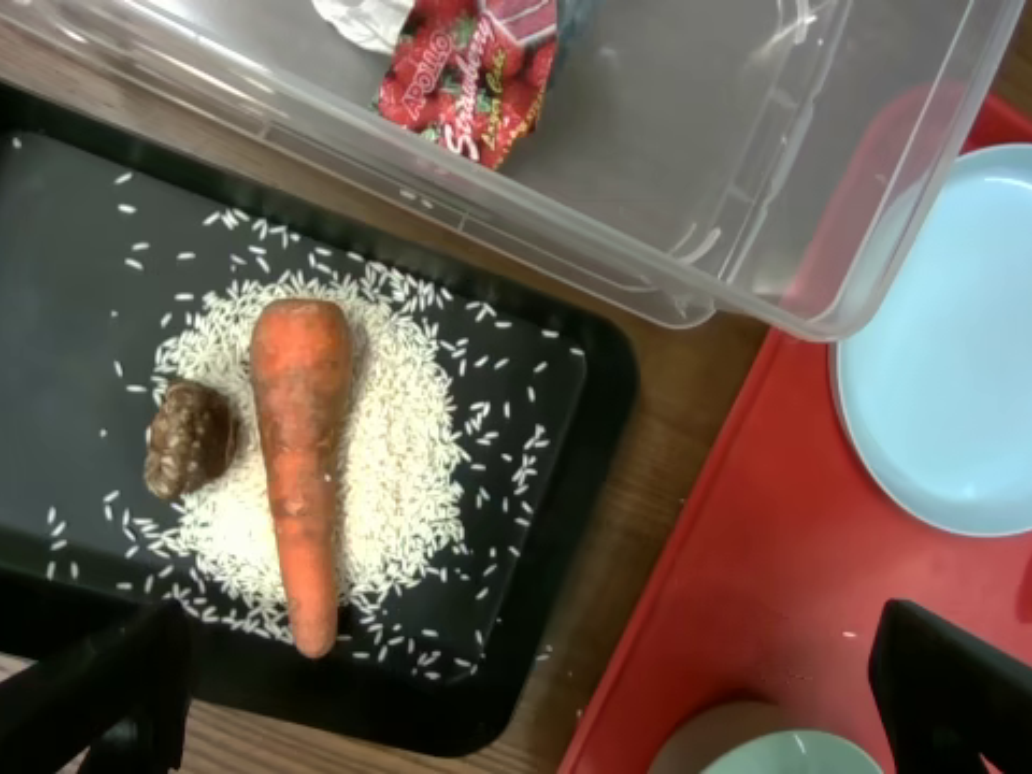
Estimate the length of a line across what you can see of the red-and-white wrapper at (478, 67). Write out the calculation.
True size ≈ 5.7 cm
Edge pixels: (399, 39), (544, 92)
Apparent size = √((544 - 399)² + (92 - 39)²) = 154 px
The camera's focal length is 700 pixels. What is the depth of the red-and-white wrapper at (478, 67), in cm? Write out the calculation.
Distance from the camera = focal length · true size / apparent size = 700 · 5.7 / 154 = 25.9 cm
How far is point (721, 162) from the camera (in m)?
0.308
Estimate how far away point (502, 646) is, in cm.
31.3
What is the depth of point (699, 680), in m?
0.335
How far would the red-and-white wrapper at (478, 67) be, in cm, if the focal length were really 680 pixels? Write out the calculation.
Distance from the camera = focal length · true size / apparent size = 680 · 5.7 / 154 = 25.2 cm
